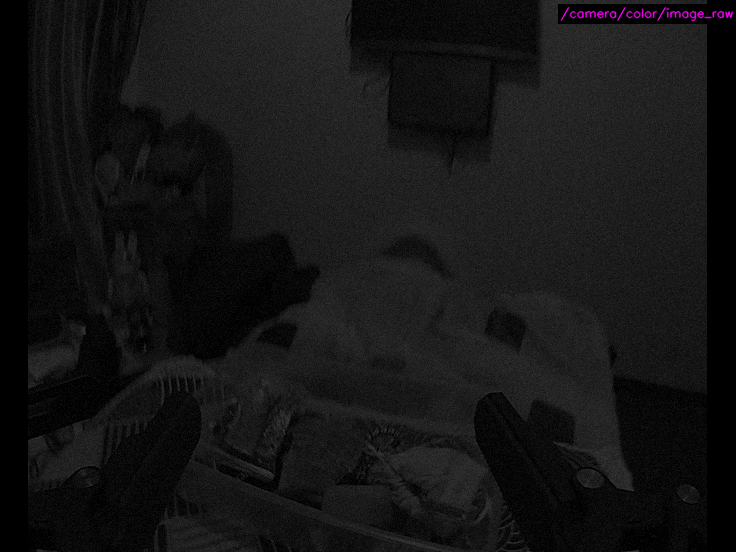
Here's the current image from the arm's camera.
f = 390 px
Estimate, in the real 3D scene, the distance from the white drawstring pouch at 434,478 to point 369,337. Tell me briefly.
About 1.8 feet, straight-line.

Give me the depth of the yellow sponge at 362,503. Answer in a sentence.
That's 0.7 feet.

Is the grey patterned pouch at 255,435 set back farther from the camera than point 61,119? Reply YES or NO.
NO.

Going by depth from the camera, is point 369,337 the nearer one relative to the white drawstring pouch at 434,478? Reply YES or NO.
NO.

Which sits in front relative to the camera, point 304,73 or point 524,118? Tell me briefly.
Point 524,118, it seems.

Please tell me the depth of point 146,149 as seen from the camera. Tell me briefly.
5.3 feet or so.

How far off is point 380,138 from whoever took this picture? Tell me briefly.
Close to 5.0 feet.

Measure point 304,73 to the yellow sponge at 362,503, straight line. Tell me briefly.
Approximately 5.6 feet.

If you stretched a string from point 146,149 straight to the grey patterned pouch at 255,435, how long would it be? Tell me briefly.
Around 6.0 feet.

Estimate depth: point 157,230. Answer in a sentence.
I'd say 4.8 feet.

